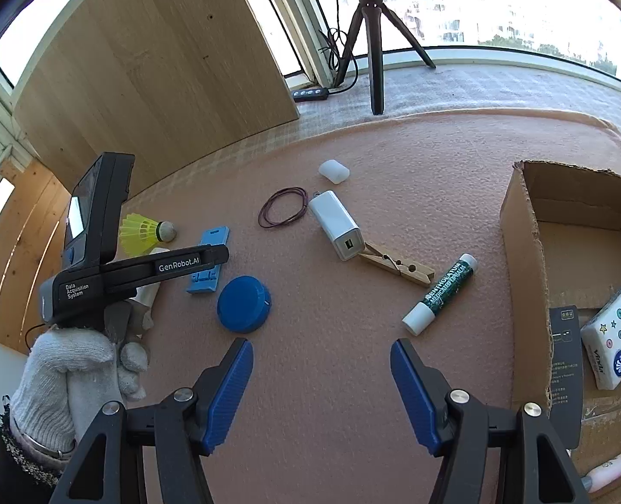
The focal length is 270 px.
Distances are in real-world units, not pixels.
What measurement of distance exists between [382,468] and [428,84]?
1.534ft

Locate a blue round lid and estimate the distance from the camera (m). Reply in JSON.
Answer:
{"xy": [244, 303], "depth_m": 0.215}

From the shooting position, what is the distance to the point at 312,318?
0.202 meters

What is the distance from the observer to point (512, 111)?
0.778 ft

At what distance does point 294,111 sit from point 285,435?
0.394 metres

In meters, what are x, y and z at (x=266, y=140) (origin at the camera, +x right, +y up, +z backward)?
(-0.065, 0.164, -0.363)

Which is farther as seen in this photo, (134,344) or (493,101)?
(493,101)

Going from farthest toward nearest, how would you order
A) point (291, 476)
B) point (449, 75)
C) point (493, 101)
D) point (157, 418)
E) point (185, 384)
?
point (449, 75)
point (493, 101)
point (185, 384)
point (291, 476)
point (157, 418)

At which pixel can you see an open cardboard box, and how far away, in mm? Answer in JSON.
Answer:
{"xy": [522, 251], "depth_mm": 129}

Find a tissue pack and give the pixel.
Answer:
(619, 339)

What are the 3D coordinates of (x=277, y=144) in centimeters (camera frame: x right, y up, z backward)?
(-4.6, 14.8, -34.5)

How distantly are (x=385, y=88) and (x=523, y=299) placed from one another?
0.359 meters

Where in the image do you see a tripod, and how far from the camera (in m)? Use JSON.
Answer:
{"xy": [373, 53], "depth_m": 0.263}

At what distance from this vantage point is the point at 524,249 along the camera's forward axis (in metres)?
0.126

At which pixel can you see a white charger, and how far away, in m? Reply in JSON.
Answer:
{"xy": [335, 225], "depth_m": 0.195}

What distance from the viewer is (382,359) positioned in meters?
0.168

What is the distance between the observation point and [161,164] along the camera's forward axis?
41.5 centimetres

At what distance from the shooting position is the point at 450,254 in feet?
0.615

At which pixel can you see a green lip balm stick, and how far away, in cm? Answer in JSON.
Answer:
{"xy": [442, 294], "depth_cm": 16.2}

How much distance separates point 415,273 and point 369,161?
141 mm

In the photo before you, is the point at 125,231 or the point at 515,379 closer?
the point at 515,379

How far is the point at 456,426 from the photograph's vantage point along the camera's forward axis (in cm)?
5.8

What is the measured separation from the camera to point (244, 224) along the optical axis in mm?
282
